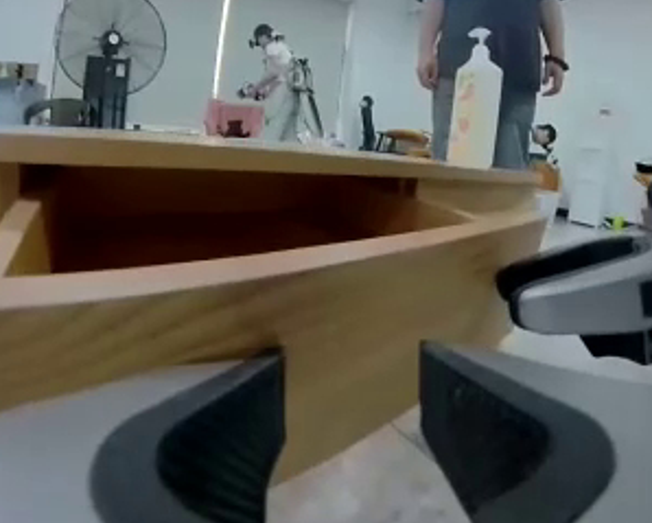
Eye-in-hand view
Question: closer to camera: the person at <499, 5> or the bottle at <475, 101>?
Answer: the bottle

Question: Compare the depth of the point at <97, 36> and the point at <217, 123>. Which is farther?
Answer: the point at <217, 123>

Question: Tell me: the point at <184, 9> or the point at <642, 64>, which is nearer the camera?
Answer: the point at <642, 64>

Question: Can you tell me which is farther away, the point at <189, 123> or the point at <348, 88>?
Answer: the point at <348, 88>

